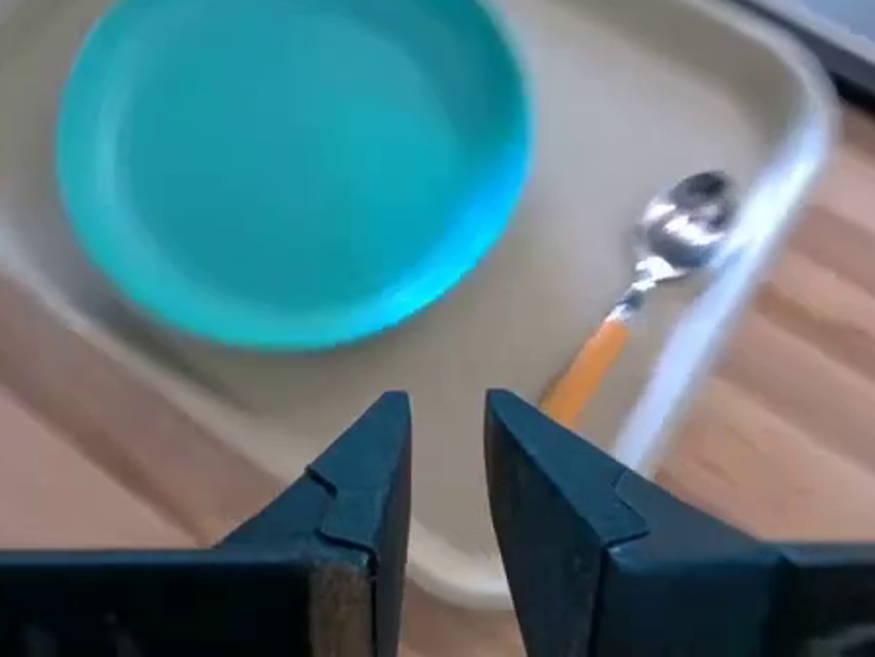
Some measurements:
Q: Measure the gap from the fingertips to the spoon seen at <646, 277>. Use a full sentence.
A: The distance from the fingertips to the spoon seen at <646, 277> is 10.4 in.
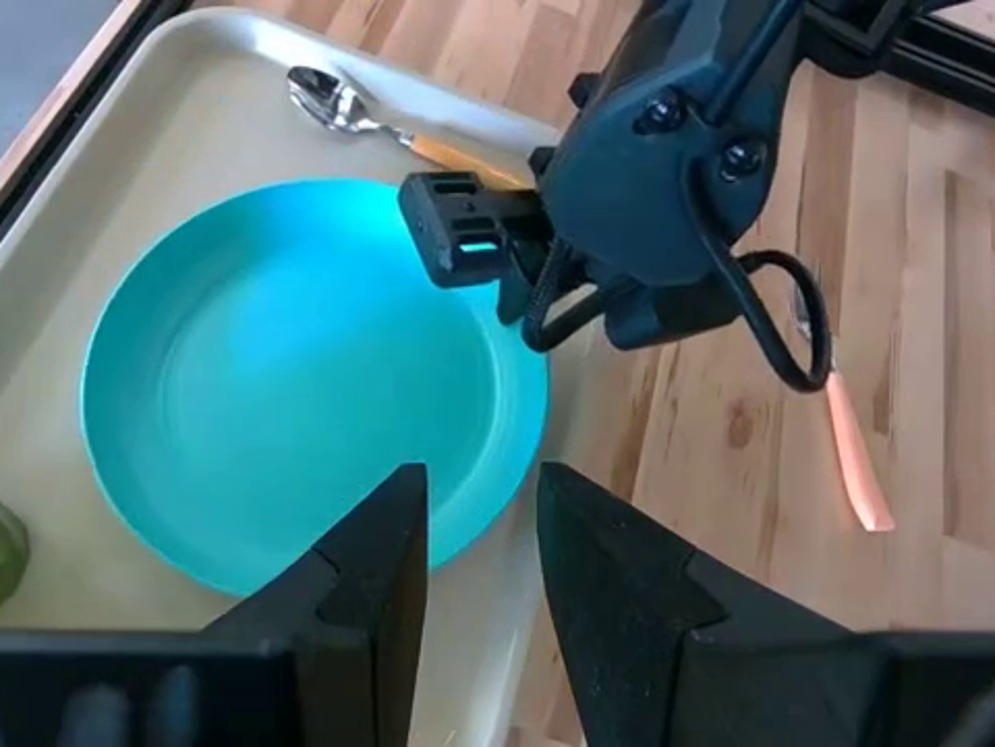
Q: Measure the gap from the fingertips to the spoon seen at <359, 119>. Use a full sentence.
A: The distance from the fingertips to the spoon seen at <359, 119> is 16.7 in.
